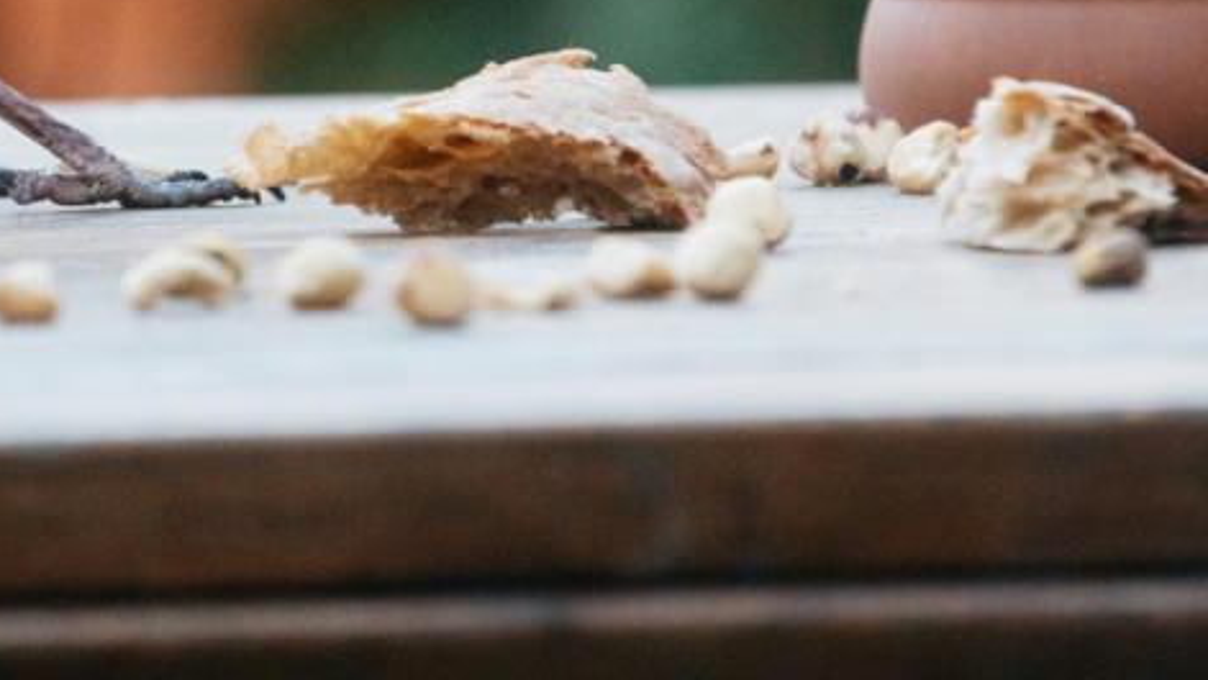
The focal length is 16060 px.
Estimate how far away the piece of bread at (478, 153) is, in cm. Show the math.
Opposite edges: (231, 169), (727, 162)
Physical size ~ 7.4 cm
Size in the image = sqrt((727 - 231)**2 + (169 - 162)**2) = 496 px
Distance from the camera = focal length * physical size / size in the image = 16060 * 7.4 / 496 = 239.6 cm
